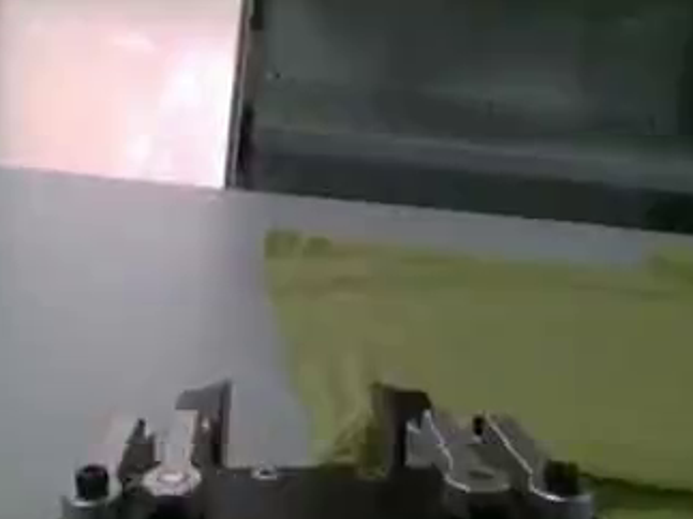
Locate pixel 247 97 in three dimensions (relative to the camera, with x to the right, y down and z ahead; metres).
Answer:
(-0.138, -0.224, 0.962)

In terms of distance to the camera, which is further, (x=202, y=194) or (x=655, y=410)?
(x=202, y=194)

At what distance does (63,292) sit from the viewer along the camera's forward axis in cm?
34.6

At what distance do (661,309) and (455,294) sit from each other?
5.09 inches

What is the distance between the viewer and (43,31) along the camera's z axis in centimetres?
152.7

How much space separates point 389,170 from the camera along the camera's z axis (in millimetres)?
1479

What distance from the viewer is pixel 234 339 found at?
333 millimetres

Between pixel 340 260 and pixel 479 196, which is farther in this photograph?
pixel 479 196

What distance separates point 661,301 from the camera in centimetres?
46.1

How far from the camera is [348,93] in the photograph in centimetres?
137.8

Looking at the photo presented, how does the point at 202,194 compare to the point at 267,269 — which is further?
the point at 202,194

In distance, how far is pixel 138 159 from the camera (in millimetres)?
1647

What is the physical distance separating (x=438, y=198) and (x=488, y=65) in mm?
287

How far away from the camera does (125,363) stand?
0.974 feet

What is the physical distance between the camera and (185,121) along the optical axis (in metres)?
1.626

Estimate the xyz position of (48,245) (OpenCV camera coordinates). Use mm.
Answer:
(-174, -8, 395)

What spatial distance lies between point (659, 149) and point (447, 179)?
392 mm

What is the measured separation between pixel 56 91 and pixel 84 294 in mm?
1408

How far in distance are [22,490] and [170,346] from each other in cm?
10.6

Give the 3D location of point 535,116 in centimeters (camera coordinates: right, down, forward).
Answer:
(36.1, -27.8, 141.4)

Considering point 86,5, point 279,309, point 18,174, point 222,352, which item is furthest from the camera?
point 86,5

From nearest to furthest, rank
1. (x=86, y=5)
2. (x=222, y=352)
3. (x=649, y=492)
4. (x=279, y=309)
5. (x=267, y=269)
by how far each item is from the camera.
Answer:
(x=649, y=492) → (x=222, y=352) → (x=279, y=309) → (x=267, y=269) → (x=86, y=5)

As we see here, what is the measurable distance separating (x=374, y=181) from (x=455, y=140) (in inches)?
13.94
